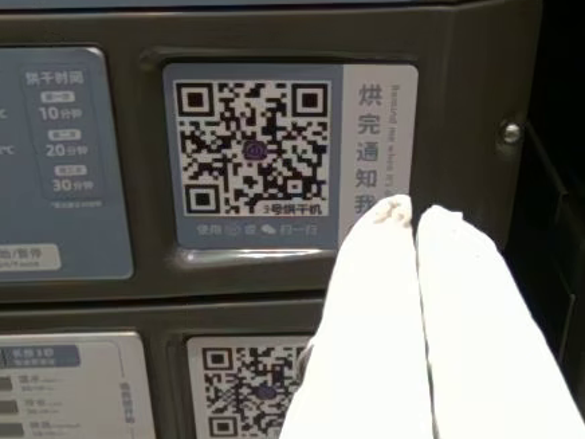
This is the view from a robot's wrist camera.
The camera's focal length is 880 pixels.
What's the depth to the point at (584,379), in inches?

18.0 in

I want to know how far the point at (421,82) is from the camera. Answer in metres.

0.351 m

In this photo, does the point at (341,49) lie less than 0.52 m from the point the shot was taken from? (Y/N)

Y

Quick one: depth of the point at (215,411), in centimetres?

43.4 cm

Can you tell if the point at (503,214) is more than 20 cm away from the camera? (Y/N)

Y

